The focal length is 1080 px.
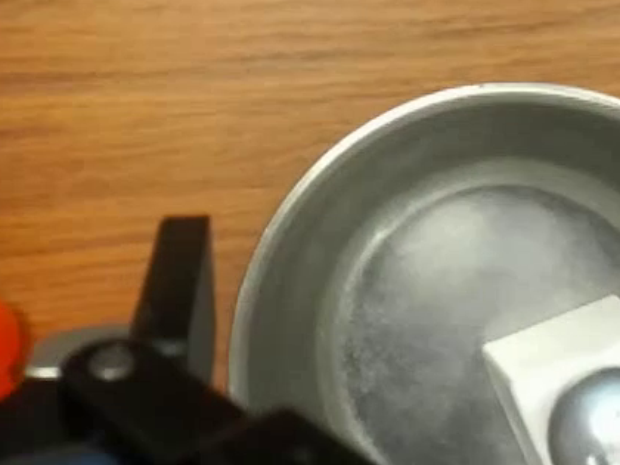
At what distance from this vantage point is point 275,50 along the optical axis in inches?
11.15

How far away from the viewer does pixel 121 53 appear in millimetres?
289

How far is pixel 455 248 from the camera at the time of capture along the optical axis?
10.68 inches

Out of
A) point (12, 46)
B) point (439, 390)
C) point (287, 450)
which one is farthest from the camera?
point (12, 46)

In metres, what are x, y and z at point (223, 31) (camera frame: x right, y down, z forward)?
(-0.023, -0.054, 0.285)

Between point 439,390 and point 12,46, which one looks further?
point 12,46

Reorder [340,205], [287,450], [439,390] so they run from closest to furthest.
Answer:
[287,450] → [340,205] → [439,390]

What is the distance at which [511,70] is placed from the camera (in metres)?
0.275

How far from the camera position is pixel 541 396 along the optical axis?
22.8 cm

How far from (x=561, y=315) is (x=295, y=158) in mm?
78

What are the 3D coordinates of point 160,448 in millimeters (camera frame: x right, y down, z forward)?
(-13, 19, 100)

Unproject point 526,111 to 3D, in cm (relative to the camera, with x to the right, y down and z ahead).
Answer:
(4.7, -2.6, 23.2)

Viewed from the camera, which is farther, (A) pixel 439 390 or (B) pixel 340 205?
(A) pixel 439 390

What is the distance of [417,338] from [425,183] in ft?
0.128

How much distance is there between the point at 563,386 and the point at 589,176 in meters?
0.063

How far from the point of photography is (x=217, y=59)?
0.936 ft

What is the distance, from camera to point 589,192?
0.852ft

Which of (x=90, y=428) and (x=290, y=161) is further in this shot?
(x=290, y=161)

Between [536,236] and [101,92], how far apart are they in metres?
0.121

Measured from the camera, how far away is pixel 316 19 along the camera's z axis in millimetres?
282

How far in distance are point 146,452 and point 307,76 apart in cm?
19.3

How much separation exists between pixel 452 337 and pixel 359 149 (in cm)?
6.4

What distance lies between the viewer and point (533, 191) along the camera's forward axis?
0.267 meters
